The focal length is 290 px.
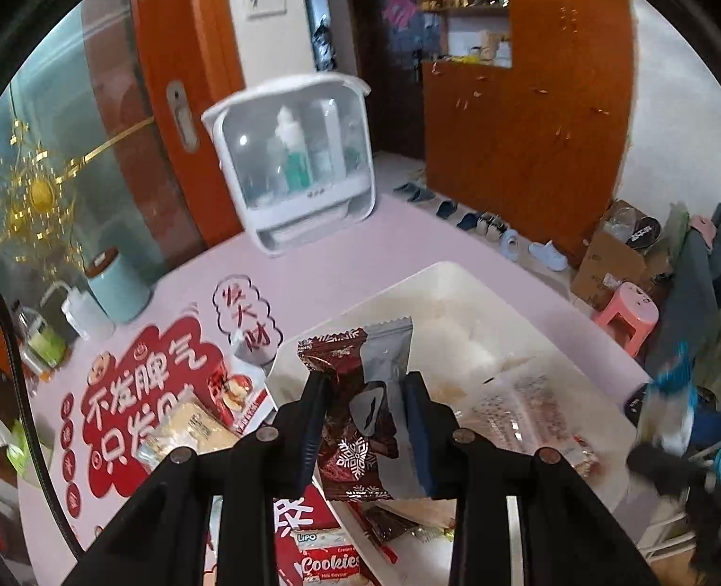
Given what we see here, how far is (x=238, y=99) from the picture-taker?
0.342 m

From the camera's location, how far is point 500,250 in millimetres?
1600

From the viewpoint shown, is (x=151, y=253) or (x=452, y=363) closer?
(x=452, y=363)

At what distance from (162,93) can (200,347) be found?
1.591 ft

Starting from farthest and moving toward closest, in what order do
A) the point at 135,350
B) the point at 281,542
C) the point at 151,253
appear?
the point at 151,253
the point at 135,350
the point at 281,542

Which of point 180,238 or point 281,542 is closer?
point 281,542

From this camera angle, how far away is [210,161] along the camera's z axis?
498mm

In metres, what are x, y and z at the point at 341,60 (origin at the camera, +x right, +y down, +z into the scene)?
(-0.199, -2.447, 2.337)

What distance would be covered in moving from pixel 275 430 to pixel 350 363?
45mm

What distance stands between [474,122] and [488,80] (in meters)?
0.316

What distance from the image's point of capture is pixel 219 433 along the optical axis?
26.9 cm

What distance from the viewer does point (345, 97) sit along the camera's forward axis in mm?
413

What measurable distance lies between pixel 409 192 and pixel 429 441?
7.493 ft

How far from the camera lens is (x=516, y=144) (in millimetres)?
1370

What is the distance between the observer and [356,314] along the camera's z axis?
29.9 centimetres

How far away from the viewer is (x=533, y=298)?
0.385 metres

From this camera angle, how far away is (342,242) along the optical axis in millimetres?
535

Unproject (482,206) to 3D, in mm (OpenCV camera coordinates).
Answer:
(845, -608, 1843)

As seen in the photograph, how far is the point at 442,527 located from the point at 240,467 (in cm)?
22.4

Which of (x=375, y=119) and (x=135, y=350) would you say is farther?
(x=375, y=119)

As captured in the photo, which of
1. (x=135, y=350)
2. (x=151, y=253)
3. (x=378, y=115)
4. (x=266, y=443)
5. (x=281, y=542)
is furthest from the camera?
(x=378, y=115)

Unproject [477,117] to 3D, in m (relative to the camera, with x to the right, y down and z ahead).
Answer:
(0.726, -1.112, 1.481)

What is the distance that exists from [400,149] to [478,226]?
1634 millimetres
